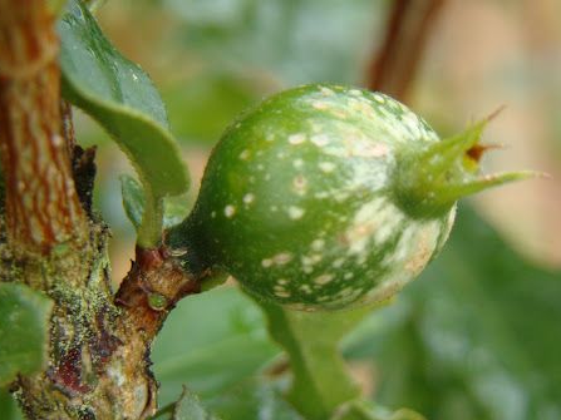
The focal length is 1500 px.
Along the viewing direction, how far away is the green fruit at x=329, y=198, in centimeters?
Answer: 12.0 cm
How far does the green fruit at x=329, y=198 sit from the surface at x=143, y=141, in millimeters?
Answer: 16 mm
